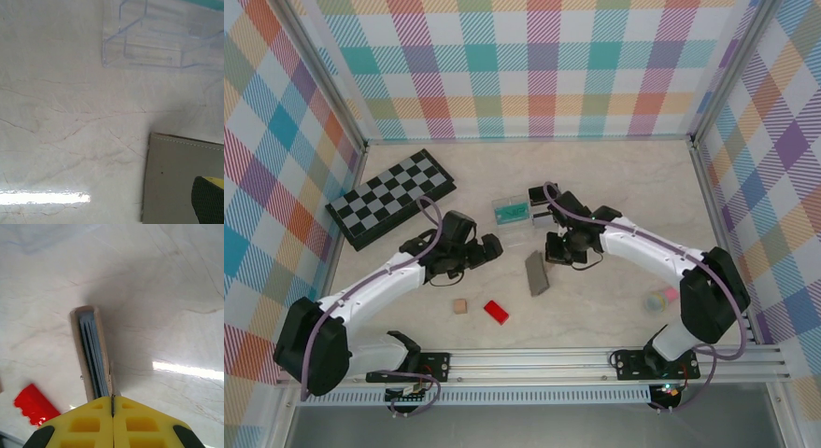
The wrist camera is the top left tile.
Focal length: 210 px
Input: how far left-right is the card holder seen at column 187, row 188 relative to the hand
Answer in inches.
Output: right by 3.6
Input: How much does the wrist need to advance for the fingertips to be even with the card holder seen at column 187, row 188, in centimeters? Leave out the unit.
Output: 7.1
